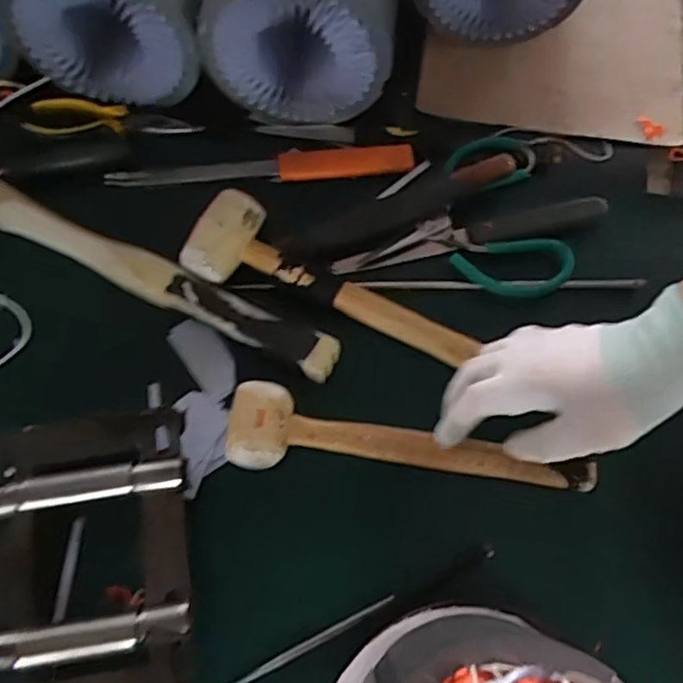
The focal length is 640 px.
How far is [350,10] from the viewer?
0.482 meters

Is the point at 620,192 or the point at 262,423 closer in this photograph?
the point at 262,423

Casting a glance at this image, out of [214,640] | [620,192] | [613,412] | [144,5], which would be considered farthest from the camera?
[620,192]

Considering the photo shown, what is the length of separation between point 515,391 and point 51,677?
0.345 m

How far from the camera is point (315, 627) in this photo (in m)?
0.462

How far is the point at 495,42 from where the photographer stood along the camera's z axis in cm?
62.7

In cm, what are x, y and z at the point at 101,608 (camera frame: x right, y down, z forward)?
(-17.0, 18.9, 45.1)

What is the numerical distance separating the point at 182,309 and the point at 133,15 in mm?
235

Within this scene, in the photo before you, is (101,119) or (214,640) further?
(101,119)

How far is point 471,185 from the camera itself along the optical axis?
545mm

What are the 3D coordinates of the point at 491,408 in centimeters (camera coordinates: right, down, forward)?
(9.3, 4.1, 39.6)

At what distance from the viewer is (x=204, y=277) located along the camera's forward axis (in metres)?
0.507

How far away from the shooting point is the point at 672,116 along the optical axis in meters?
0.600

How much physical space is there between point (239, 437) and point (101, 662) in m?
0.166

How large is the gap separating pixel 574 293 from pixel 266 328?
0.838 ft

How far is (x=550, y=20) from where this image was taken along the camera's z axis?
59.9cm

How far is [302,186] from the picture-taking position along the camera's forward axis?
56.8 centimetres

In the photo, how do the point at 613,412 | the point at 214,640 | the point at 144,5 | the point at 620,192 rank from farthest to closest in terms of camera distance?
the point at 620,192
the point at 144,5
the point at 214,640
the point at 613,412

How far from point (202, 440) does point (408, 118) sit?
34.7cm

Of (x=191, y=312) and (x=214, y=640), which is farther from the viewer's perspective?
(x=191, y=312)

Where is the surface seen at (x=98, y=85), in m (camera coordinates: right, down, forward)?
(-0.221, -0.233, 0.581)

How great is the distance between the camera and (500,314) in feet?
1.709

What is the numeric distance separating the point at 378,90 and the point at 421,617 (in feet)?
1.381
